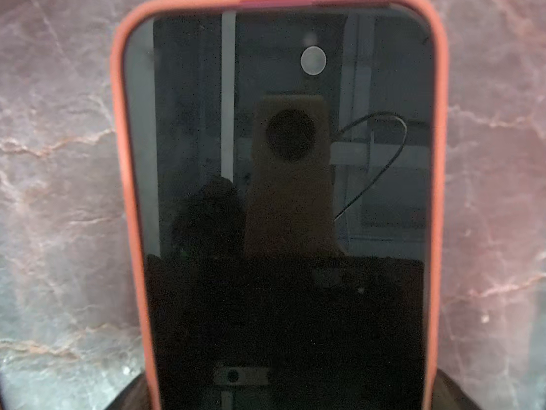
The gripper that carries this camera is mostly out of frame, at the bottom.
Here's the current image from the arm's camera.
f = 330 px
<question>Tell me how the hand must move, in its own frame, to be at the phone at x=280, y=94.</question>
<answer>left: 2 millimeters, up: 75 millimeters and forward: 15 millimeters</answer>
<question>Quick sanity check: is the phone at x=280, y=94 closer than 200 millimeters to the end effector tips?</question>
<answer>yes</answer>
